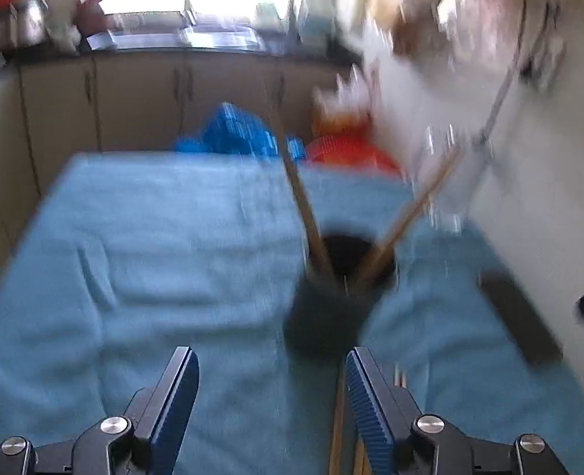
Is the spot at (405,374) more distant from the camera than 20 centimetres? Yep.
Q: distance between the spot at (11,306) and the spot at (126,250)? 15.0 centimetres.
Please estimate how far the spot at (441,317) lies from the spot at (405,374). 10.6 centimetres.
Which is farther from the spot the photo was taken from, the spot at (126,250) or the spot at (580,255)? The spot at (580,255).
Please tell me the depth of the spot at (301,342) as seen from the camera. 30.9 centimetres.
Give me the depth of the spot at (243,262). 40.6 centimetres.
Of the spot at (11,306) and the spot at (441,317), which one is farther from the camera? The spot at (441,317).
